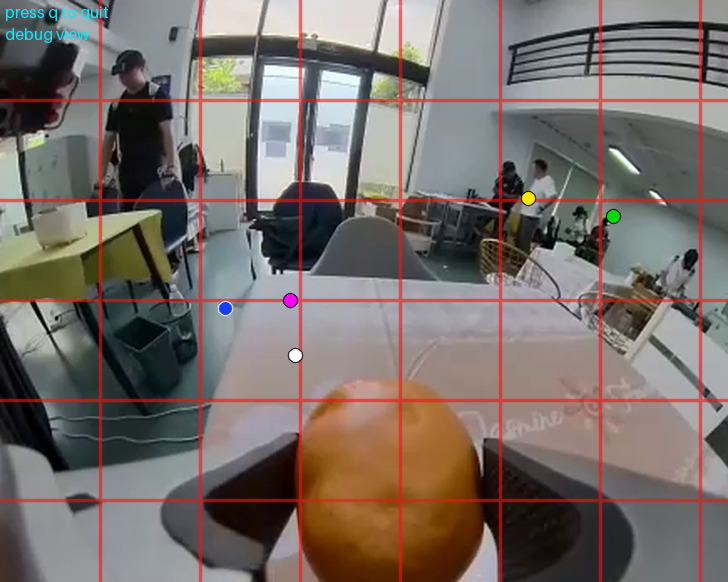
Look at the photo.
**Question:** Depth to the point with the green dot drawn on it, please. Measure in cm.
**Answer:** 425 cm.

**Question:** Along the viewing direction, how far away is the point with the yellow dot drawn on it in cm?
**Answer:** 317 cm.

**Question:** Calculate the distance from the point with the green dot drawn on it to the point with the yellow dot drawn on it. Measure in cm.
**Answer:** 362 cm.

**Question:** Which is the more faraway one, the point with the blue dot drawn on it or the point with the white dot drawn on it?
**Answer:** The point with the blue dot drawn on it.

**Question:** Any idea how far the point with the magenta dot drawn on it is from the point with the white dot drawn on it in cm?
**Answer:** 13 cm.

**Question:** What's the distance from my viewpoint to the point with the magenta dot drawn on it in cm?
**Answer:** 41 cm.

